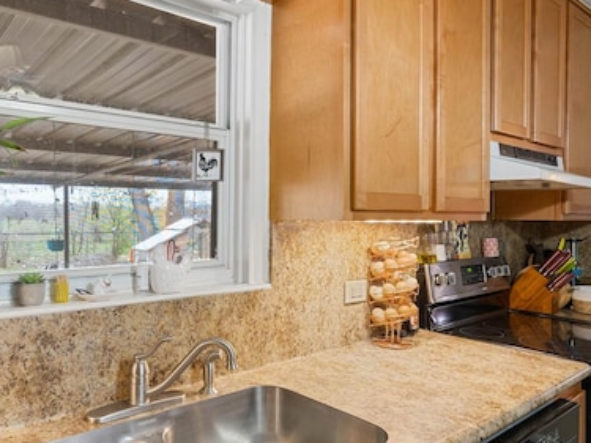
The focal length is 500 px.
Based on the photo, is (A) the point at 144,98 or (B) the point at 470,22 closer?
(A) the point at 144,98

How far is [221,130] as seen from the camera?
5.37ft

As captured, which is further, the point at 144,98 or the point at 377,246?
the point at 377,246

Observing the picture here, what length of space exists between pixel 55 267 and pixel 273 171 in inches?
29.3

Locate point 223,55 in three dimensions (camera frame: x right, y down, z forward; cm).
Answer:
(-25, -55, 165)

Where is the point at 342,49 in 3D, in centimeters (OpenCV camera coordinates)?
(13, -49, 146)

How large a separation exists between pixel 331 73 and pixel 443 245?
1231mm

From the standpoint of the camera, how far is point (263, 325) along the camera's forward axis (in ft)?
5.36

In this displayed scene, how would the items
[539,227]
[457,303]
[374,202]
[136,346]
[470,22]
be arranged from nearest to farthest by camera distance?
[136,346]
[374,202]
[470,22]
[457,303]
[539,227]

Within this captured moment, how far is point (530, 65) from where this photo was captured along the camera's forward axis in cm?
231

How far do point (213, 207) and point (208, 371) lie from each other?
529 millimetres

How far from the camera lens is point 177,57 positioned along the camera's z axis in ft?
5.09

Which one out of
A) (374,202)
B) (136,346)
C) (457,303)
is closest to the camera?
(136,346)

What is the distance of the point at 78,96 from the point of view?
1315 millimetres

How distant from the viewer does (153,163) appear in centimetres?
149

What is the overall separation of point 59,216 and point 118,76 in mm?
446

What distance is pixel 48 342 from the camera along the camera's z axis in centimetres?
115

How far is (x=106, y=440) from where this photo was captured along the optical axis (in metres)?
1.15

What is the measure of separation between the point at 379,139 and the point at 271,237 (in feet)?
1.50

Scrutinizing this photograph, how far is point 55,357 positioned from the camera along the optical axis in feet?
3.81

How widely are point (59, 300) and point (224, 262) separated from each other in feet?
1.86

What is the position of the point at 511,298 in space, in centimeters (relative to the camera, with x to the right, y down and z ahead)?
(108, 39, 277)

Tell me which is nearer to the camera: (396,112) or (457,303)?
(396,112)
